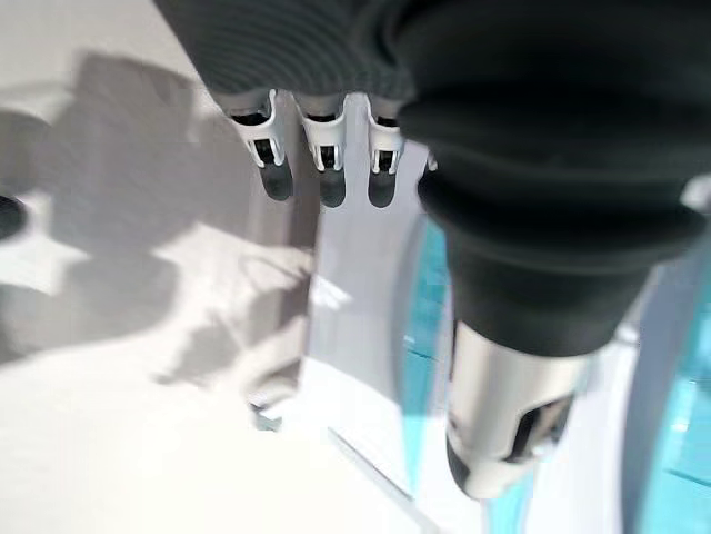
The distance from the camera to the surface at 279,256 is 69.6 centimeters.
The camera sees the surface at 631,491 at a depth of 24.6 centimeters.
The photo places the surface at 72,298 at a depth of 52.8 centimeters.
From the lens, the surface at 71,491 is about 57.0 centimeters away.
Of the two, the surface at 593,436 and the surface at 214,273, the one nearest the camera is the surface at 593,436.
